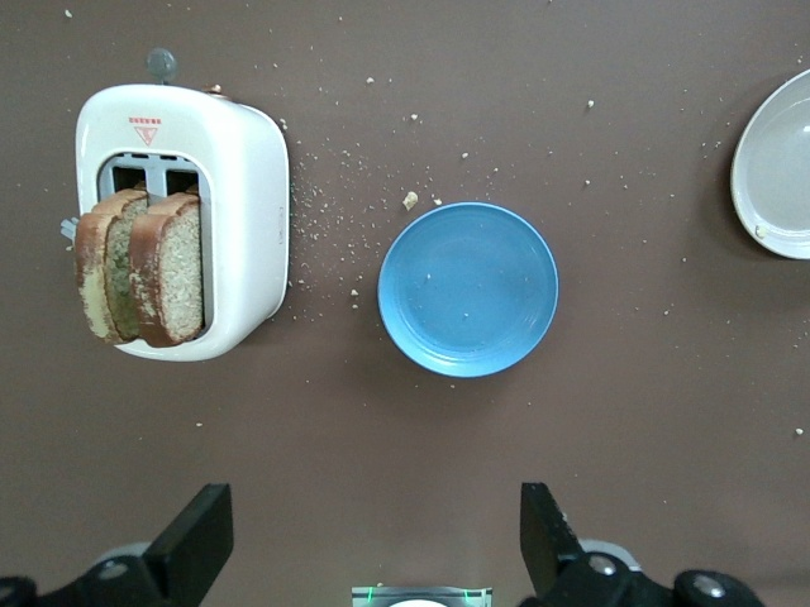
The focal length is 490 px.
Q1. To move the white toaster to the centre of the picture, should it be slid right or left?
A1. right

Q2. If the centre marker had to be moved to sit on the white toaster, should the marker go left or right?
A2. left

